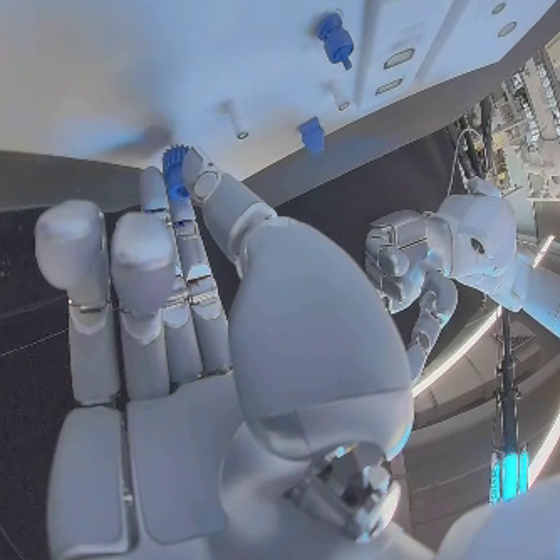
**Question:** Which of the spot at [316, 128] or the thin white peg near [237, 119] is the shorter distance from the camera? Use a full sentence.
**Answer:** From the camera's viewpoint, the closer of the spot at [316, 128] and the thin white peg near [237, 119] is the thin white peg near [237, 119].

